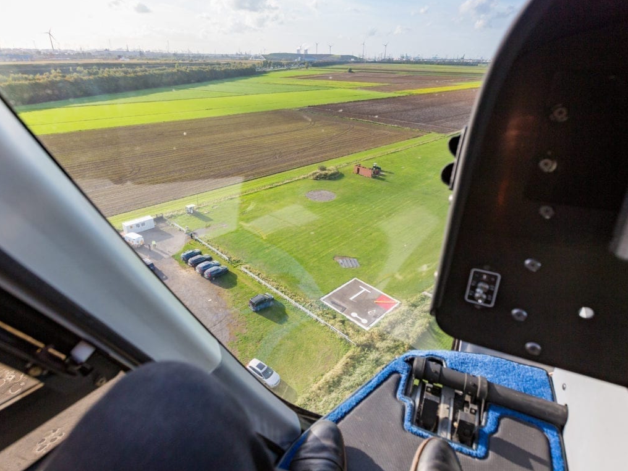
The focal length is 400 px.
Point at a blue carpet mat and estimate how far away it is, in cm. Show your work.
Location: (494, 413)
Edges: (358, 389), (557, 431)
Size in the image = sqrt((557 - 358)**2 + (431 - 389)**2) = 203 px
Physical size ~ 43.3 cm
Depth = focal length * physical size / size in the image = 400 * 43.3 / 203 = 85.3 cm
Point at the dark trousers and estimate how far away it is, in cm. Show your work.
Location: (165, 433)
Edges: (51, 454), (255, 433)
Size in the image = sqrt((255 - 51)**2 + (454 - 433)**2) = 205 px
Physical size ~ 18.1 cm
Depth = focal length * physical size / size in the image = 400 * 18.1 / 205 = 35.3 cm
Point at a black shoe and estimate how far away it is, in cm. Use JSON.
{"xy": [321, 455], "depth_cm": 71.5}
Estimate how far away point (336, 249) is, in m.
1.02
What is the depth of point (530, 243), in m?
0.41
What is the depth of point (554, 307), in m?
0.42
